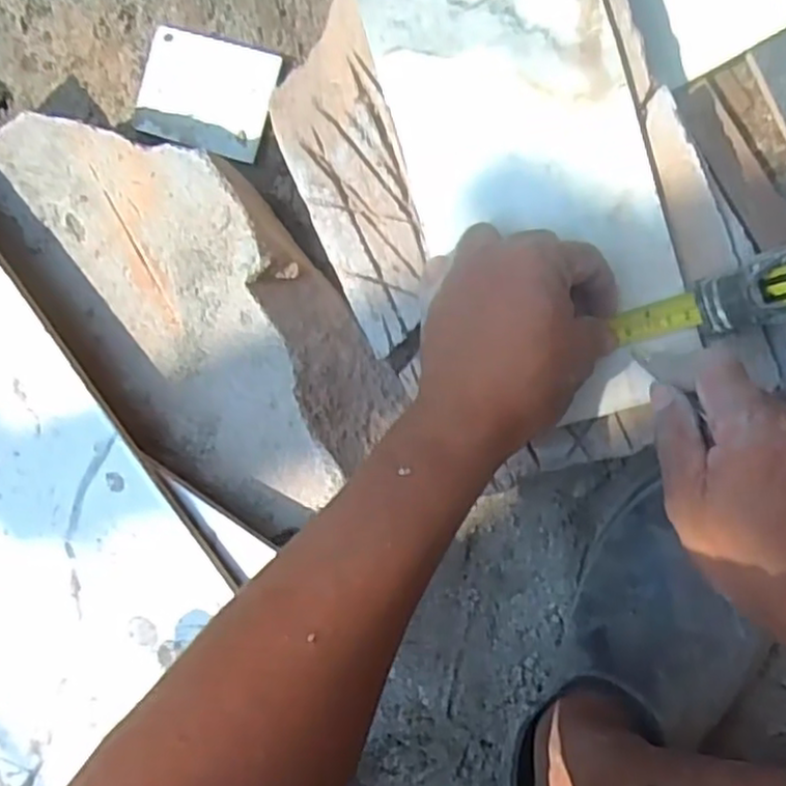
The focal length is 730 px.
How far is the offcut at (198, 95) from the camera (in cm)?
48.7
